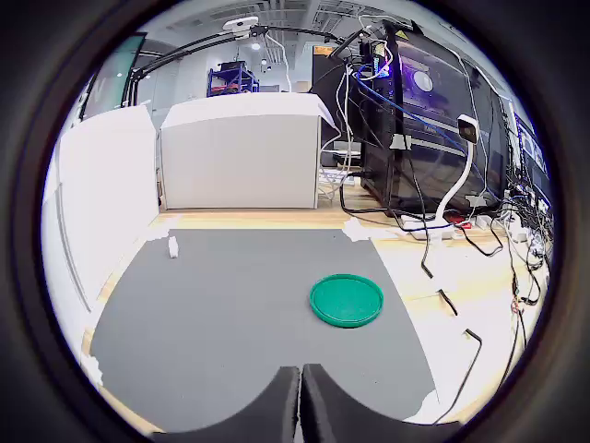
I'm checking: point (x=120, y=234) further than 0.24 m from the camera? Yep
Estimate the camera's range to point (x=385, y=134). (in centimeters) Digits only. 46
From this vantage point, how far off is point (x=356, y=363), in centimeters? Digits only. 20
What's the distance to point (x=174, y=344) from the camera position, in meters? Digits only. 0.21
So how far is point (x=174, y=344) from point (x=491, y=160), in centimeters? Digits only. 76
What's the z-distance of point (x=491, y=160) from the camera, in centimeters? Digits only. 45
